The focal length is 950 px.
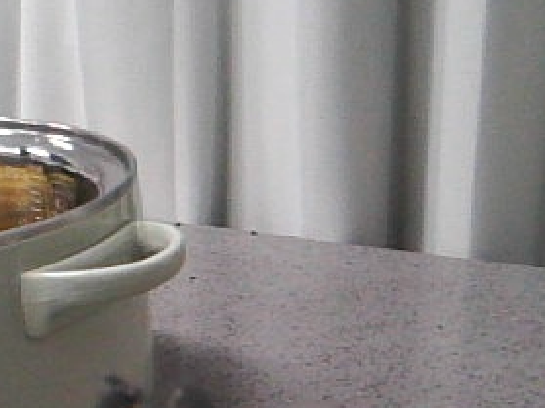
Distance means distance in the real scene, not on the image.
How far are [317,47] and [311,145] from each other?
2.97 inches

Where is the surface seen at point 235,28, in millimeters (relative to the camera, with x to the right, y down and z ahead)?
(-30, -141, 767)

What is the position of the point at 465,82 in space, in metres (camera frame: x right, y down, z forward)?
(0.136, -0.086, 0.701)

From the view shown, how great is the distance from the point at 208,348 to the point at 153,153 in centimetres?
27.0

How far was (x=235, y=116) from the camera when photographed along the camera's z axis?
78.7 cm

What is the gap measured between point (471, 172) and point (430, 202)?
44 mm

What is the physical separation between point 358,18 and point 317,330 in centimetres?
25.6

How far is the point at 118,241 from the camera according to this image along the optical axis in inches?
14.68

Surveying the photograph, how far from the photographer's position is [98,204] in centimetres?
36.9

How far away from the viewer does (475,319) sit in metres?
0.61

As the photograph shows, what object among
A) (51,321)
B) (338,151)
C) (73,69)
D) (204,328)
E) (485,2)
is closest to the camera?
(51,321)

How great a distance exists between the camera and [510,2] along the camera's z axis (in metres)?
0.69

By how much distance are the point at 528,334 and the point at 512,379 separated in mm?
65

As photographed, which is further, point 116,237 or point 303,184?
point 303,184

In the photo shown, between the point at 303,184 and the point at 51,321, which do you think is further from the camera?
the point at 303,184

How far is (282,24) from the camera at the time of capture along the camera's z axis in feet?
2.42

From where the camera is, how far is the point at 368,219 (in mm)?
771

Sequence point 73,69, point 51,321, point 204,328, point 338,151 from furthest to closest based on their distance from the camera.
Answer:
1. point 73,69
2. point 338,151
3. point 204,328
4. point 51,321

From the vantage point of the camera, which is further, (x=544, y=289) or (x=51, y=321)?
(x=544, y=289)

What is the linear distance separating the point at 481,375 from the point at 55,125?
266 millimetres

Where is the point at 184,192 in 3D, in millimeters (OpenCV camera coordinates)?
(-73, -10, 791)

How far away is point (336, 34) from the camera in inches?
28.46

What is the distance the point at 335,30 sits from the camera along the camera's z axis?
0.72 metres
